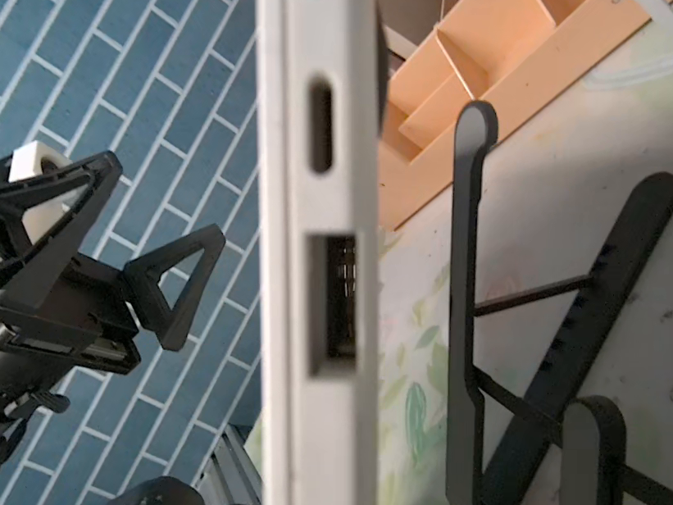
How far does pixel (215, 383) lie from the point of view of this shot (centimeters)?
73.0 cm

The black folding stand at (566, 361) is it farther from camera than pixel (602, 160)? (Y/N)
N

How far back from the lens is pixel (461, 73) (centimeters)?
48.4 cm

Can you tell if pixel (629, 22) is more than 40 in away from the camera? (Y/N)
N

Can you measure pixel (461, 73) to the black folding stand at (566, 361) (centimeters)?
26.2 cm

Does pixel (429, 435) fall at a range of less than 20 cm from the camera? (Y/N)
N

